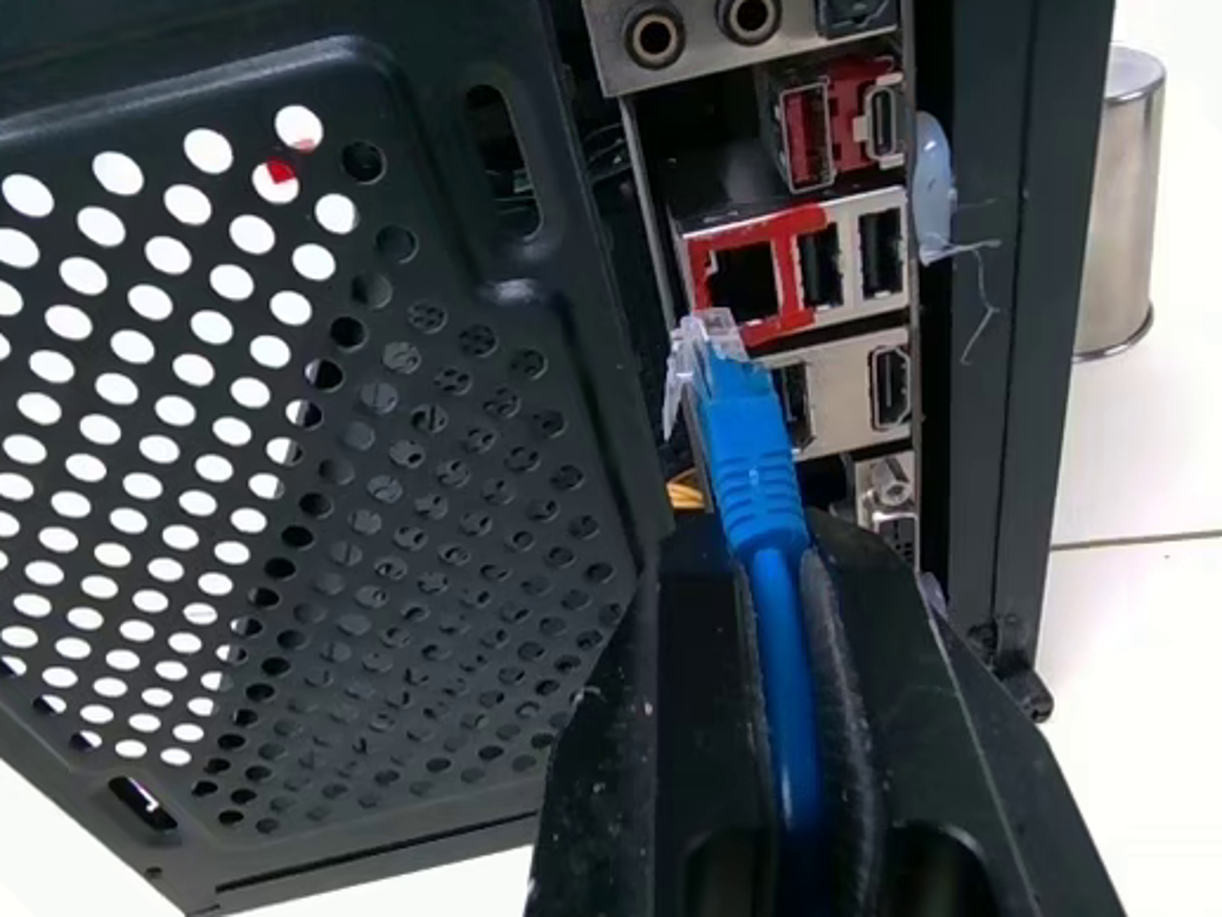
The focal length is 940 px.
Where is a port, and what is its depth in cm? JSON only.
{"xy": [819, 251], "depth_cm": 12.9}
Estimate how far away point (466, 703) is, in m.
0.168
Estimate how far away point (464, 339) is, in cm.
12.4
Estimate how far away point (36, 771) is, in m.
0.161
